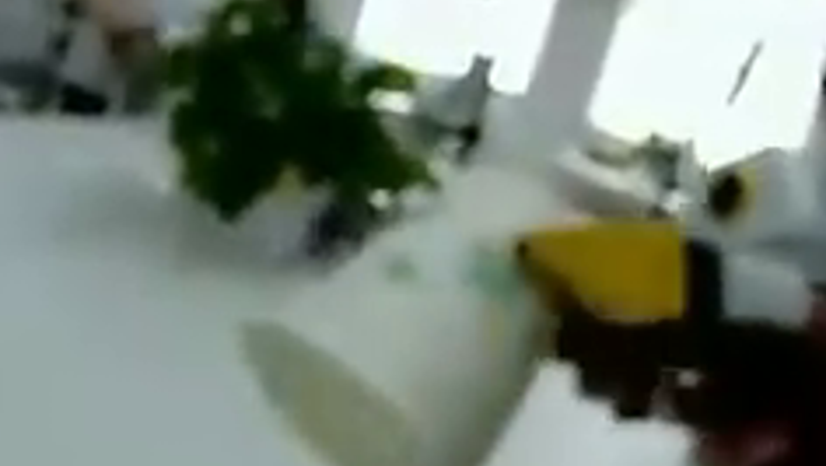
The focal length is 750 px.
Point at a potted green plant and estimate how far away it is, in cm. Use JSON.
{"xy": [271, 106], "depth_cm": 78.7}
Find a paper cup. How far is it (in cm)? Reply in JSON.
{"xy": [397, 362], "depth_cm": 16.8}
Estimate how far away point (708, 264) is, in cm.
20.5
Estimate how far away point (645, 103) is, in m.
4.909
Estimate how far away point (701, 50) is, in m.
4.755
